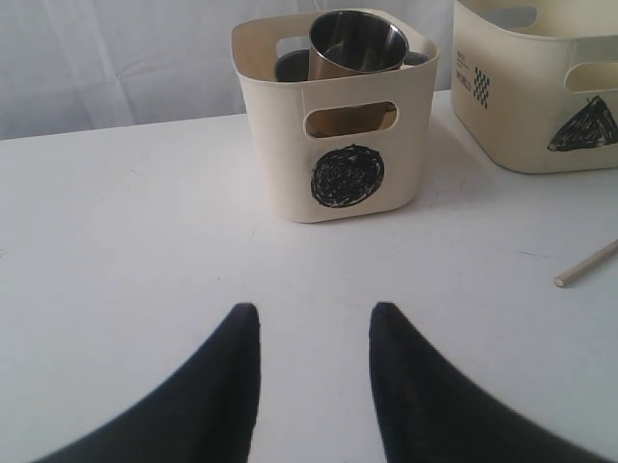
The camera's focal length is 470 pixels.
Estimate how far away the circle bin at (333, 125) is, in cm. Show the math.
Real span ≈ 15.8 cm
Edges: (250, 126), (430, 100)
Span in pixels = √((430 - 250)² + (126 - 100)²) = 182 px
Distance from the camera = focal length · real span / span in pixels = 470 · 15.8 / 182 = 40.8 cm
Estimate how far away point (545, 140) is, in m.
0.47
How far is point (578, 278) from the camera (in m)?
0.37
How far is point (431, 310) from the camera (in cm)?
35.1
